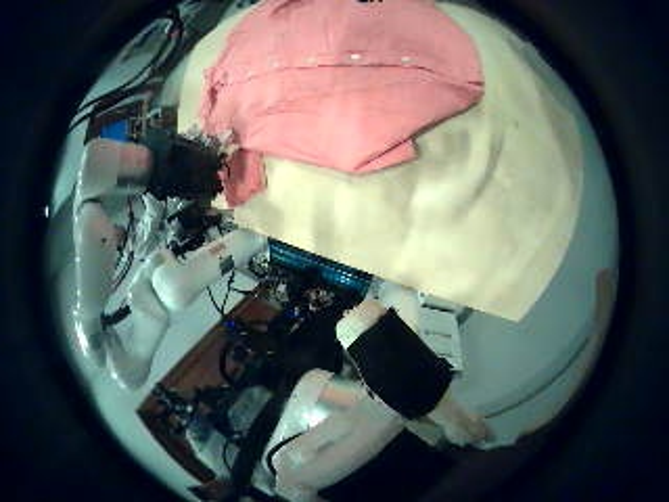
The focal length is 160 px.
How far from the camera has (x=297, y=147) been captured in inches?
9.40

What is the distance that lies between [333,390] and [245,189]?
0.415m

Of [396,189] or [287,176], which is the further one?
[287,176]

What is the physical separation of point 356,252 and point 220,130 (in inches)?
17.23

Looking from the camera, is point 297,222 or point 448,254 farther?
point 297,222

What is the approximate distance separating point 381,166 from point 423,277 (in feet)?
0.702

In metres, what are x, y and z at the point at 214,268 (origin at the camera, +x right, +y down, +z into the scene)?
(-0.277, 0.053, 0.326)

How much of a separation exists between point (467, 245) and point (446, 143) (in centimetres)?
16.7

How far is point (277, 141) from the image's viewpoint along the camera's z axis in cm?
24.9

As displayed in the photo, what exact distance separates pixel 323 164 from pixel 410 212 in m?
0.160

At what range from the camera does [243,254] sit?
40.6cm

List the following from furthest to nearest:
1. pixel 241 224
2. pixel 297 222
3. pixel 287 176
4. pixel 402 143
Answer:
1. pixel 241 224
2. pixel 297 222
3. pixel 287 176
4. pixel 402 143

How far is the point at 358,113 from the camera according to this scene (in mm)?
187

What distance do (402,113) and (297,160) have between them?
0.178m

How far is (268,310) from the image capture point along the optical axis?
1526mm

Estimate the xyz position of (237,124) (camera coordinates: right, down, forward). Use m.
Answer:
(-0.211, -0.281, 0.269)

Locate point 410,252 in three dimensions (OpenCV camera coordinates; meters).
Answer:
(0.145, 0.009, 0.261)

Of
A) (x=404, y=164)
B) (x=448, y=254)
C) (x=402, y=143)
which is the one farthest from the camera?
(x=448, y=254)

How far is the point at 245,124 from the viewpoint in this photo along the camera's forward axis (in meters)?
0.264

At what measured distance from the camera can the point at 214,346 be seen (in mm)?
1071

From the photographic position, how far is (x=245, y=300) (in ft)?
4.942

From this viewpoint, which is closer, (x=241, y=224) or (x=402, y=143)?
(x=402, y=143)

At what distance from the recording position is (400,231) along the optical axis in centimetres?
25.3
